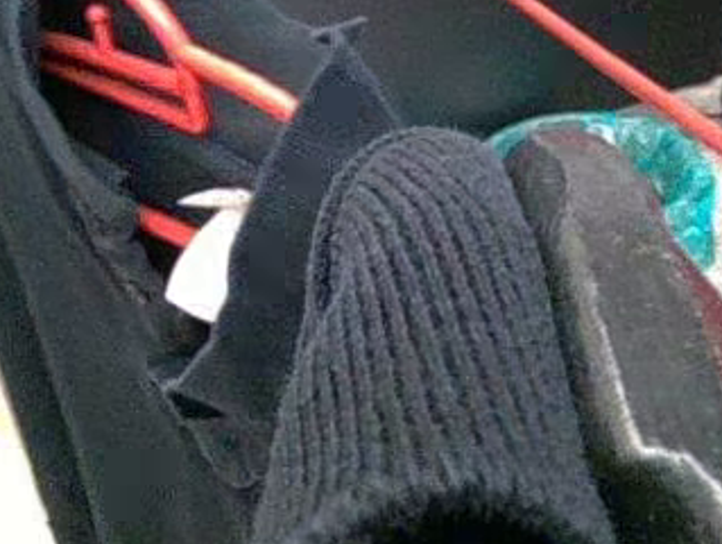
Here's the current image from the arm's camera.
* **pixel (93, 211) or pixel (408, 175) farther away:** pixel (93, 211)
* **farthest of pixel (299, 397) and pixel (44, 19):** pixel (44, 19)
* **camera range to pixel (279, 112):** 26.7 centimetres
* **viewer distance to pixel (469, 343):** 6.3 centimetres
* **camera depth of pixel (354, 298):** 6.7 centimetres
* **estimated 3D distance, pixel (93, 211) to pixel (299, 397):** 24.8 centimetres
